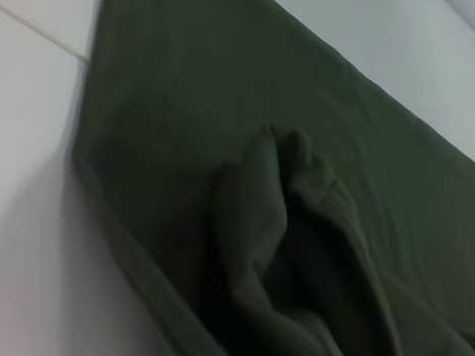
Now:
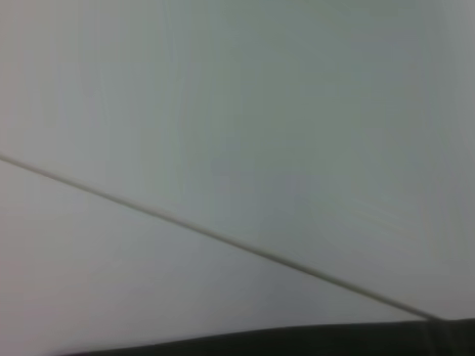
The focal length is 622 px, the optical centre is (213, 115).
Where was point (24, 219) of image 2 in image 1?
[62, 93]
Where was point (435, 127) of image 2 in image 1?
[393, 100]
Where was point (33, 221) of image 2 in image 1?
[70, 97]
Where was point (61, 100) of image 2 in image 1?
out of view
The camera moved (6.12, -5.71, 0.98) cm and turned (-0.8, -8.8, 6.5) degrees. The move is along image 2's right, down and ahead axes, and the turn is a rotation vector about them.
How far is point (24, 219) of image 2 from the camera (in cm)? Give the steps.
Same point in image 1: (62, 93)
Lens distortion: small
Without the rotation = (62, 93) rotated by (0.8, 8.8, -6.5) degrees = (158, 96)
Shift in x = 158 - 24 = 134 px
Pixels from centre = 158 - 213 = -55 px
Depth = (focal length * move right - pixels from centre * move ahead) / shift = (622 * 6.12 - (-55) * 0.98) / 134 = (3806.64 - (-53.9)) / 134 = 3860.54 / 134 = 28.8 cm
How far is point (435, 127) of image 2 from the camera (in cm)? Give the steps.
Same point in image 1: (393, 100)
Lens distortion: small
Without the rotation = (393, 100) rotated by (0.8, 8.8, -6.5) degrees = (499, 63)
Shift in x = 499 - 435 = 64 px
Pixels from centre = 499 - 213 = 286 px
Depth = (focal length * move right - pixels from centre * move ahead) / shift = (622 * 6.12 - 286 * 0.98) / 64 = (3806.64 - 280.28) / 64 = 3526.36 / 64 = 55.1 cm
